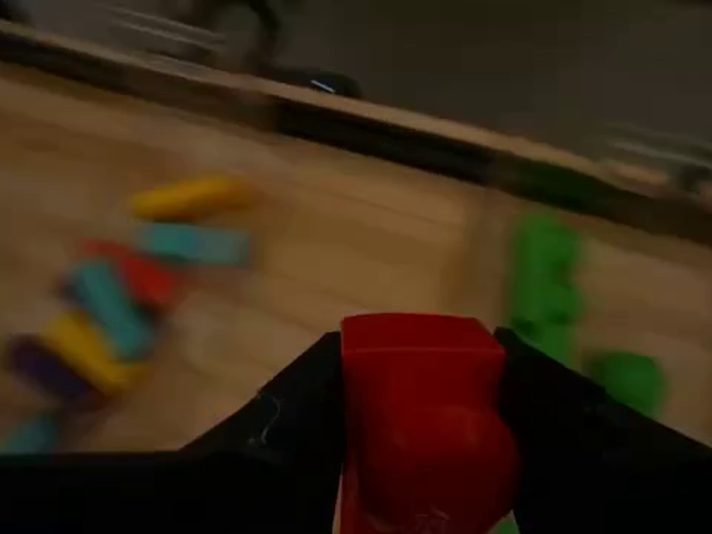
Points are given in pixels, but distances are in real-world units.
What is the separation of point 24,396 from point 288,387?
36.6 centimetres

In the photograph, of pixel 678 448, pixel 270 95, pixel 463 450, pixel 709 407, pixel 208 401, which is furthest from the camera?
pixel 270 95

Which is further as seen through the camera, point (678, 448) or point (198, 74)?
point (198, 74)

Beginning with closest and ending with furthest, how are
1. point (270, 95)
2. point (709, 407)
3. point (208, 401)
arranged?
point (709, 407)
point (208, 401)
point (270, 95)

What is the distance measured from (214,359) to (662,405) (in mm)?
279

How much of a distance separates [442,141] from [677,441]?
0.283 m

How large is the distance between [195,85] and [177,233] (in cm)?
12.1

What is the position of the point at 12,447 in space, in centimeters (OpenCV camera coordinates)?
(-23.1, 12.1, 32.8)

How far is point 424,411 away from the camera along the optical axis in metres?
0.081

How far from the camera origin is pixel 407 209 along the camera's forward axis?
1.081ft

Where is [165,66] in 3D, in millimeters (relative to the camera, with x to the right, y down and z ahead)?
(-150, -158, 382)

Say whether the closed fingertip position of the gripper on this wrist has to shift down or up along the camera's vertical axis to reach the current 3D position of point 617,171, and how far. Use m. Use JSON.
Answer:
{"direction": "up", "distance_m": 0.076}

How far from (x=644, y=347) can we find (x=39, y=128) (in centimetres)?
49.2

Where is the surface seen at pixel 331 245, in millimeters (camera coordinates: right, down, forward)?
(-17, -15, 334)

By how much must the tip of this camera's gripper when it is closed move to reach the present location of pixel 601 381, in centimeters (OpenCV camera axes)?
(11.2, 4.0, 13.3)

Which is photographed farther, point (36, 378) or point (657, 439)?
point (36, 378)

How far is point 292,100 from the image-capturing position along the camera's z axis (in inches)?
13.83

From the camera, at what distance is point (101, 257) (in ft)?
1.092

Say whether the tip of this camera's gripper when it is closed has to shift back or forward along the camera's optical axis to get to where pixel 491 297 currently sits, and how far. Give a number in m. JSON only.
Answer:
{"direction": "forward", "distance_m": 0.194}

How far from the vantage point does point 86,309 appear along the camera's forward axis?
0.335 meters

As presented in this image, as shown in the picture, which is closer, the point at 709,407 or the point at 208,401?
the point at 709,407

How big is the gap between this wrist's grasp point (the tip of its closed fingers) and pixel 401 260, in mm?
214

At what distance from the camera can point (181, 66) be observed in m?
0.380

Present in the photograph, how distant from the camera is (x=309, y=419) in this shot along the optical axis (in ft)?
0.224

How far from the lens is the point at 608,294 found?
0.945ft

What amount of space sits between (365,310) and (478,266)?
0.079 m

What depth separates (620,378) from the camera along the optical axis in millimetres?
237
